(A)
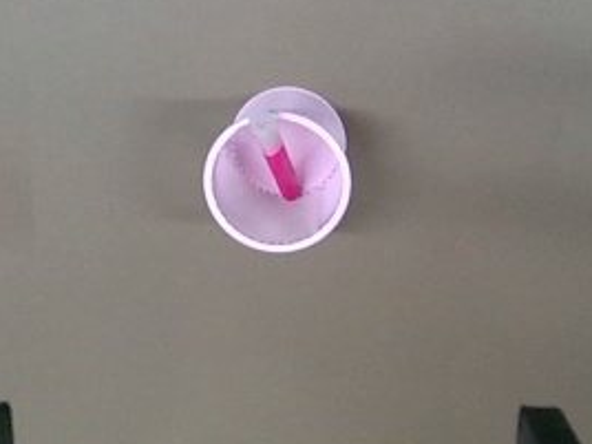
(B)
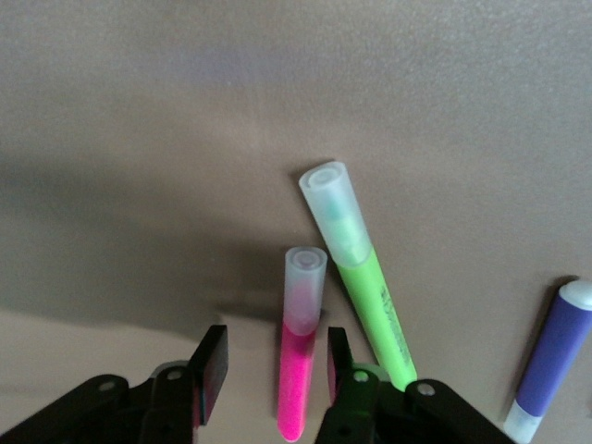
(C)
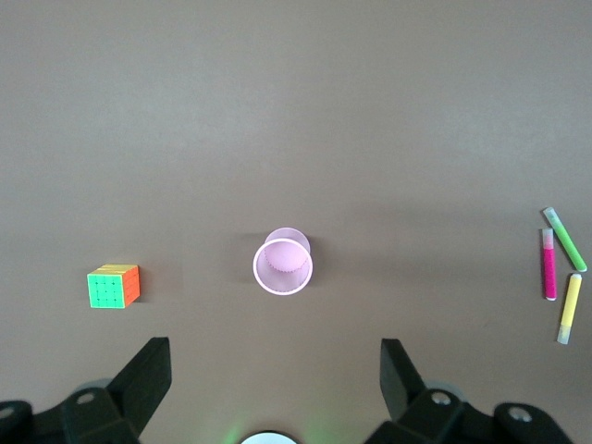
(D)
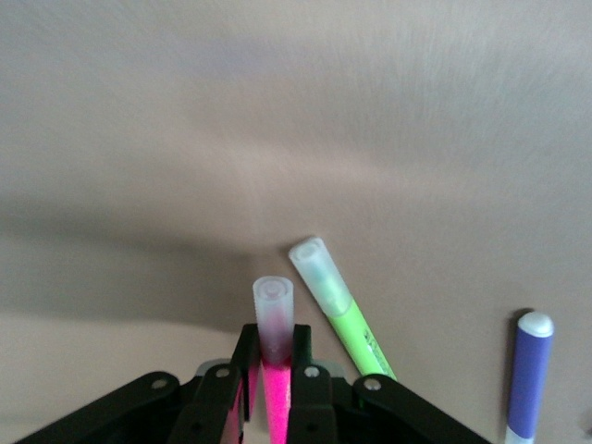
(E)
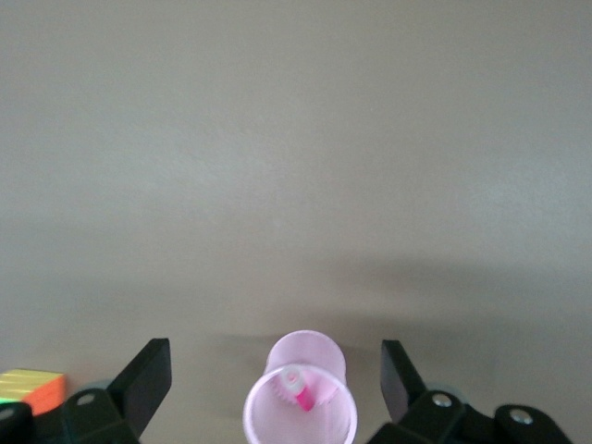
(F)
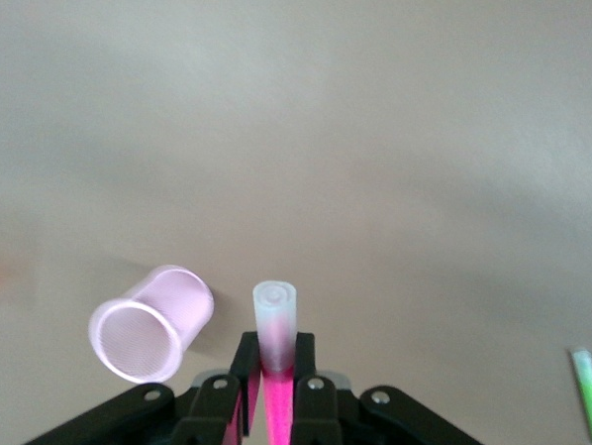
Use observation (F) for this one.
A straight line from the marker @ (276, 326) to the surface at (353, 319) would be 12.6 inches long.
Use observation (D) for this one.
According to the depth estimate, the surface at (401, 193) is 6.0 inches from the camera.
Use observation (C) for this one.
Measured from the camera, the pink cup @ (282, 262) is 24.9 inches away.
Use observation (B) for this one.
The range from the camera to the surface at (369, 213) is 5.2 inches.
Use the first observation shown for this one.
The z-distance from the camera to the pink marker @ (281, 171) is 23.6 inches.
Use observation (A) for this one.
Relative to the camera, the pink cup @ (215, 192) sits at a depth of 21.3 inches.
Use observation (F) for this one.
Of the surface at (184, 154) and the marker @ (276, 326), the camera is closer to the marker @ (276, 326).
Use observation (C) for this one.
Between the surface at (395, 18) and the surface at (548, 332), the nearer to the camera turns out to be the surface at (395, 18).
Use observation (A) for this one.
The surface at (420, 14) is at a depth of 23.0 inches.
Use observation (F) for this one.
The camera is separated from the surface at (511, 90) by 14.0 inches.
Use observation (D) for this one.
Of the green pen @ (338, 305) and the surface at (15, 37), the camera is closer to the surface at (15, 37).
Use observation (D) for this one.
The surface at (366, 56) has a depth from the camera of 4.9 inches.
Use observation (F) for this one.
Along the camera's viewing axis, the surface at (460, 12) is 13.7 inches out.
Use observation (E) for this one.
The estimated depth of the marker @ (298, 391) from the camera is 14.2 inches.
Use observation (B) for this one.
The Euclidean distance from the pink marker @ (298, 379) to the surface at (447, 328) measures 3.0 inches.
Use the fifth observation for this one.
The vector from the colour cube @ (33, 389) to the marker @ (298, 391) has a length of 10.8 inches.
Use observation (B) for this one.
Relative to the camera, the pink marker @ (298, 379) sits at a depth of 6.4 inches.
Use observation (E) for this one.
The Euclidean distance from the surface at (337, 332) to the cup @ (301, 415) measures 3.5 inches.
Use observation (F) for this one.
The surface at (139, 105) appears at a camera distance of 16.4 inches.
